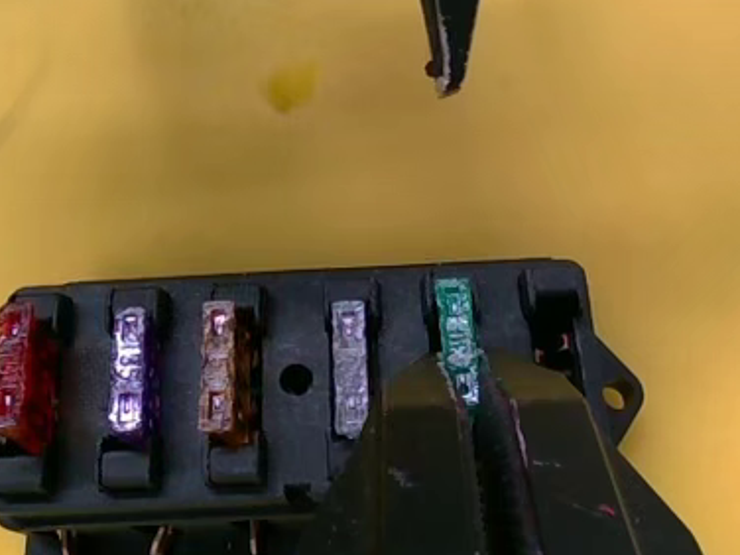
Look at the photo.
**From the camera's point of view, is pixel [333, 514] or pixel [233, 140] farther away?**
Looks like pixel [233, 140].

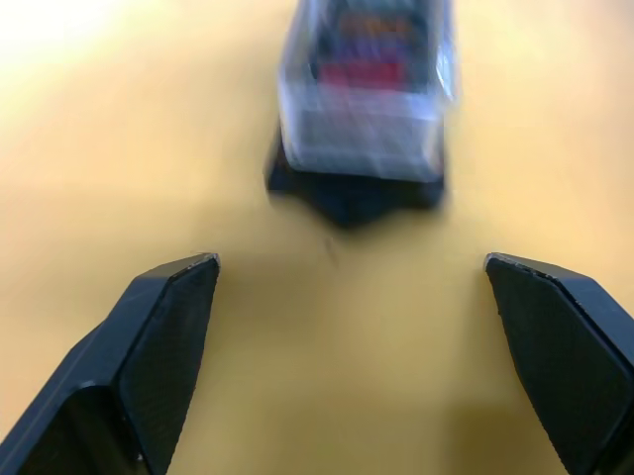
**From the camera's point of view, is pixel [510, 320] or pixel [617, 313] farther away?**
Looks like pixel [510, 320].

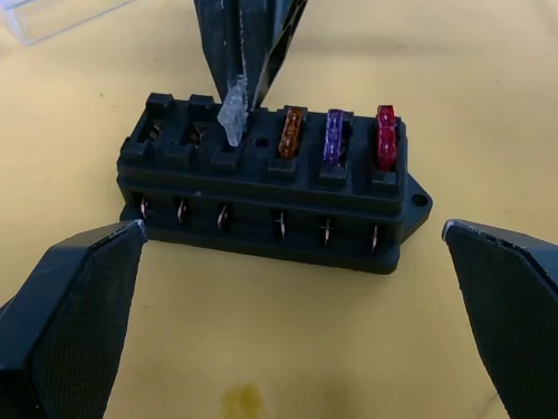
**From the camera's point of view, is pixel [338, 145] or pixel [115, 342] farther away?**
Looks like pixel [338, 145].

